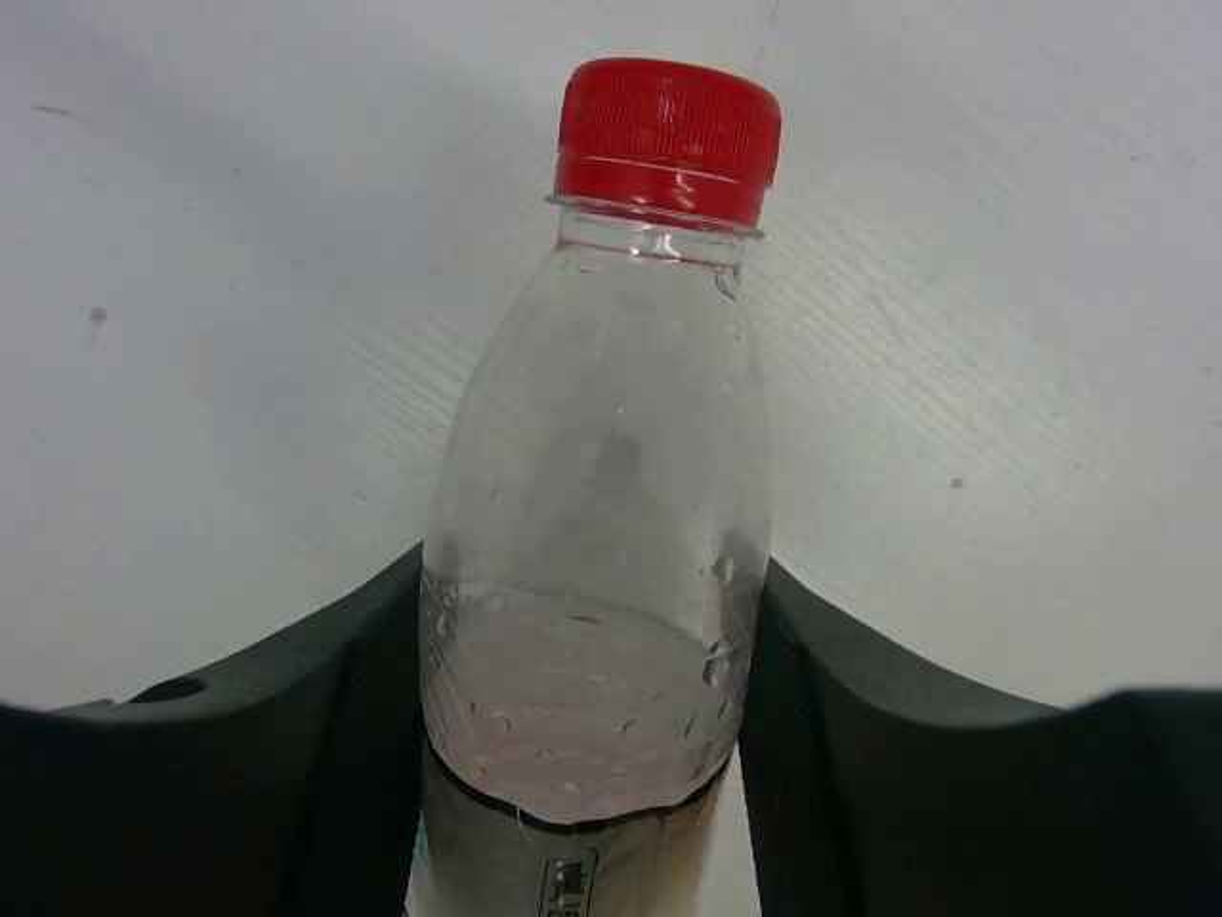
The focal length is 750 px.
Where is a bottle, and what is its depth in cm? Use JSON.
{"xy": [596, 545], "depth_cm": 10.0}
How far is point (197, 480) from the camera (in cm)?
19.6
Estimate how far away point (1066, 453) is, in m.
0.184
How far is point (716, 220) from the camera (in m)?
0.104
